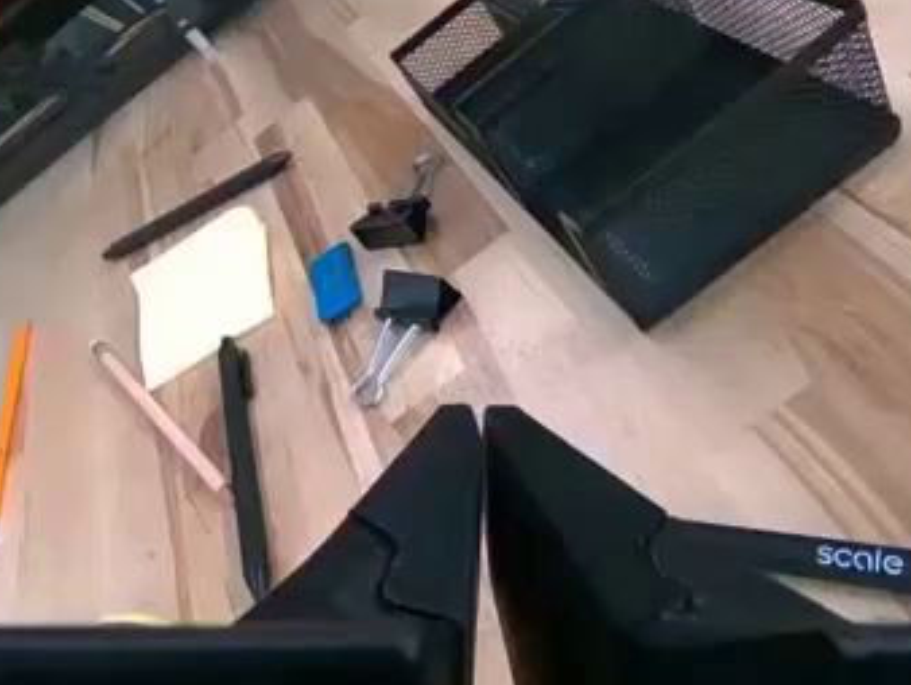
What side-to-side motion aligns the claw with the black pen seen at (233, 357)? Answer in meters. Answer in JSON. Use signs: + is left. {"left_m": 0.089}
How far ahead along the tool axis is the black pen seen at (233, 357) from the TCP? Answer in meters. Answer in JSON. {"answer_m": 0.261}
